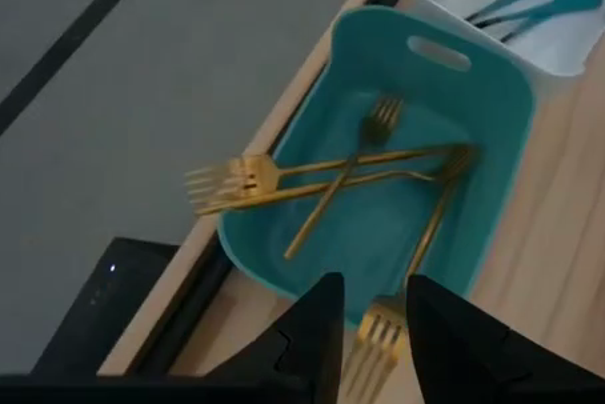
- To center the gripper on the teal bin near (500,126), go left or right?
- right
- How far does the hand have to reach forward to get level with the teal bin near (500,126), in m?
- approx. 0.217 m
